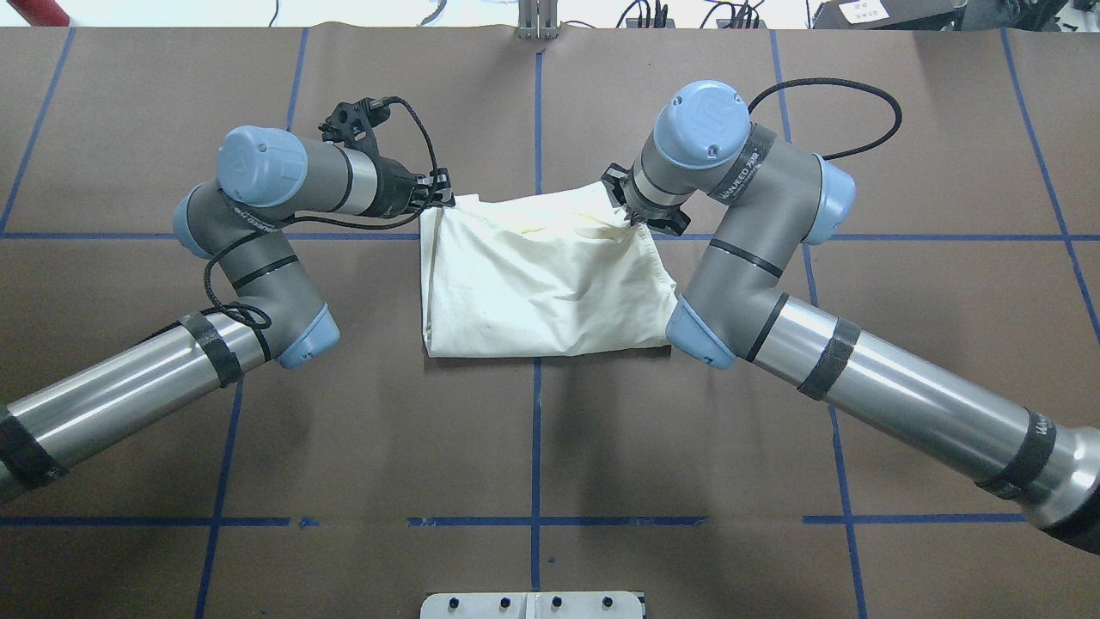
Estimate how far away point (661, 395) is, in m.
0.817
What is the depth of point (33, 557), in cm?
73.3
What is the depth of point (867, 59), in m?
1.022
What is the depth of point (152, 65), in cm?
99.8
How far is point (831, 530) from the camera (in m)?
0.759
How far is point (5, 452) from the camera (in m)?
0.496
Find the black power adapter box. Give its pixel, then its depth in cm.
(830, 15), 112.0 cm
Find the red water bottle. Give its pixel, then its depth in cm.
(37, 13), 112.4 cm
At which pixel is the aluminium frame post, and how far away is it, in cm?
(537, 19), 99.2 cm
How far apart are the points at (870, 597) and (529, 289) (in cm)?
57.6
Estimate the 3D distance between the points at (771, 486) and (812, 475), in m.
0.058
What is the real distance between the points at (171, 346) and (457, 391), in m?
0.345
